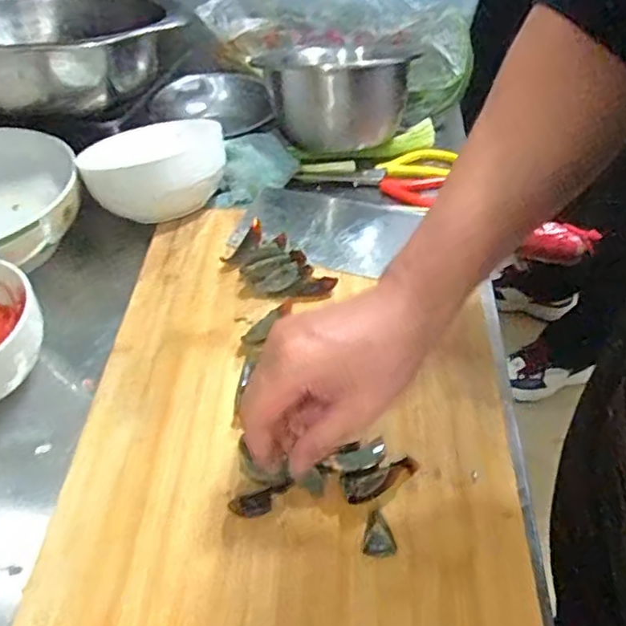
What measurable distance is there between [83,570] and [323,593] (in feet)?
0.50

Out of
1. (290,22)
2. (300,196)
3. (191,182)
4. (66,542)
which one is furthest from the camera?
(290,22)

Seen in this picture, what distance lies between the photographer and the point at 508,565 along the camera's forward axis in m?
0.37

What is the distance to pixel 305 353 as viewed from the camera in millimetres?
329

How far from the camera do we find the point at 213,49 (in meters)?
0.80

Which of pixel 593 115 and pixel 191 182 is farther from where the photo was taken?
pixel 191 182

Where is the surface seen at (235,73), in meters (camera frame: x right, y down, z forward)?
(-0.103, -0.321, 0.835)

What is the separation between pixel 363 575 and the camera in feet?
1.19

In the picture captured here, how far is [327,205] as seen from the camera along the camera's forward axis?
0.66m

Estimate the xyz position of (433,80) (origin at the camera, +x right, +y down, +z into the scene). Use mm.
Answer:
(150, -286, 754)

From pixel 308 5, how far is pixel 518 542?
2.314ft

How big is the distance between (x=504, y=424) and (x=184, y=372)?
10.07 inches

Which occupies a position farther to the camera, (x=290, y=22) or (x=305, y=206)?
(x=290, y=22)

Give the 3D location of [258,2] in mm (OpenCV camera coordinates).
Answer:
(-68, -395, 796)

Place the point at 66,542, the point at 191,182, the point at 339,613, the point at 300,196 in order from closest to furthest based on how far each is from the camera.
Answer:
the point at 339,613 → the point at 66,542 → the point at 191,182 → the point at 300,196

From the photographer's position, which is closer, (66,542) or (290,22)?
(66,542)

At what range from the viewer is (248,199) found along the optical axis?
661mm

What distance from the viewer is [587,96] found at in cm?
35.4

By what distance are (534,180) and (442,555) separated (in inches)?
9.45

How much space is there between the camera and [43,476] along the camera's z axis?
57.4 cm

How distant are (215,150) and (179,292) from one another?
0.506ft

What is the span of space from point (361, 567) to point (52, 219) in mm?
433

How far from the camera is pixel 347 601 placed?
352 mm
